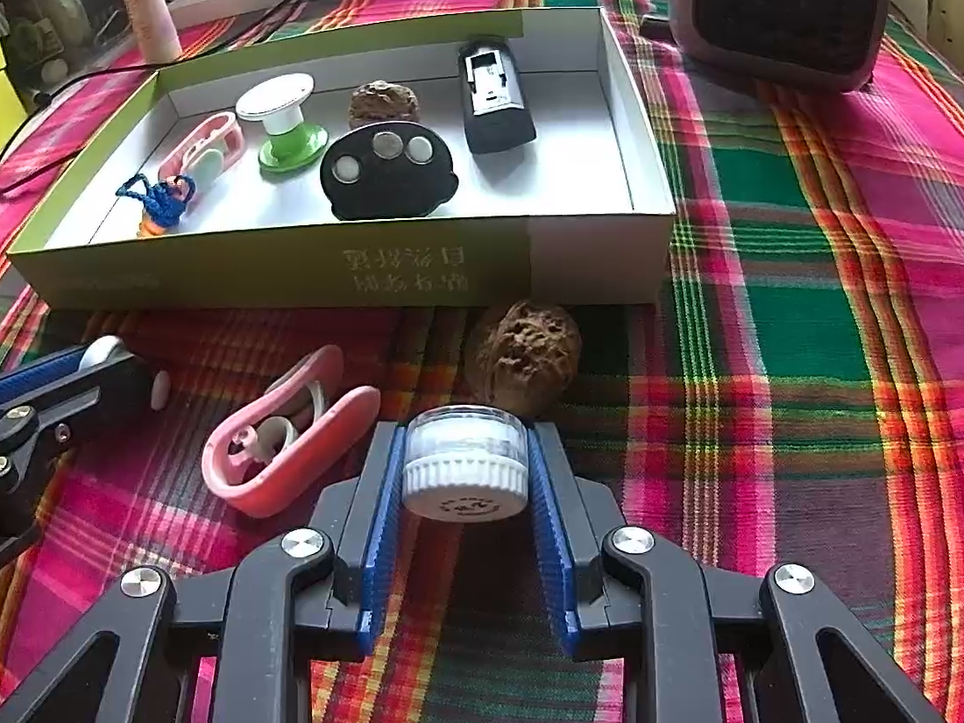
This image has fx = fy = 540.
Taking image rows numbered from the bottom, is the row of the pink clip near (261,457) minus the row of the walnut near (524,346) negative or positive?
=> negative
Imagine wiping the image blank with a sideways stroke beginning at the right border. Does the pink clip vanish ahead of the centre point?
=> no
Would the pink clip be on the right or left hand side of a person looking over the camera's shoulder?
=> left
